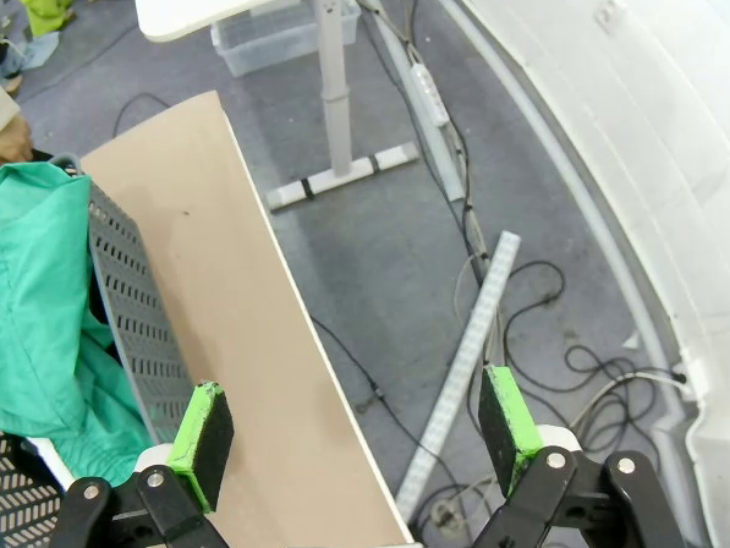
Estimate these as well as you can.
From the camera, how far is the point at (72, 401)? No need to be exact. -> approx. 26cm
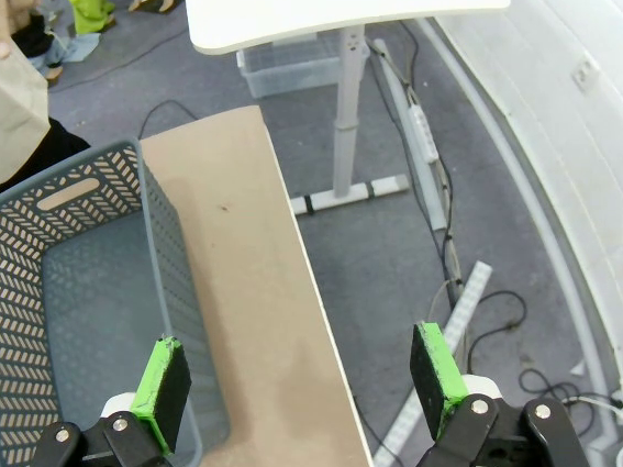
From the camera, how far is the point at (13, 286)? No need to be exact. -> approx. 36cm
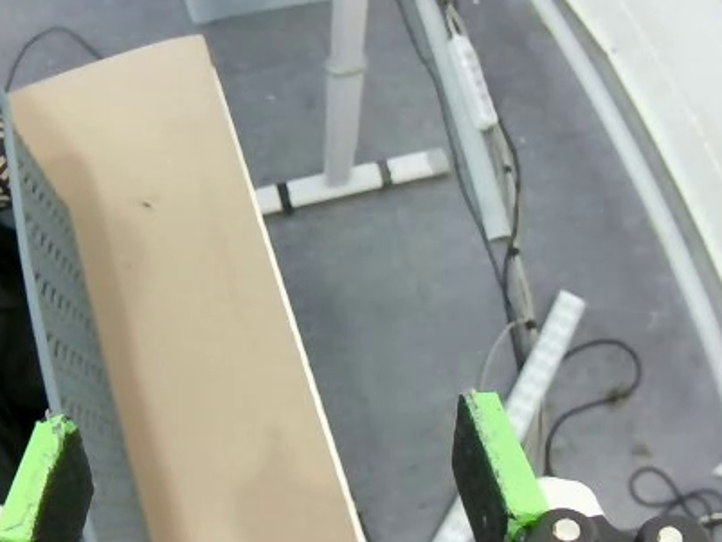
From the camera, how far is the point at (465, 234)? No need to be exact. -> approx. 142cm
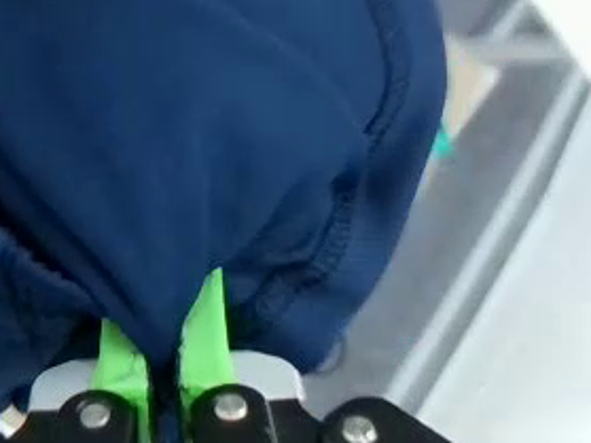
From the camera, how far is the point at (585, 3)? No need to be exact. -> approx. 97cm
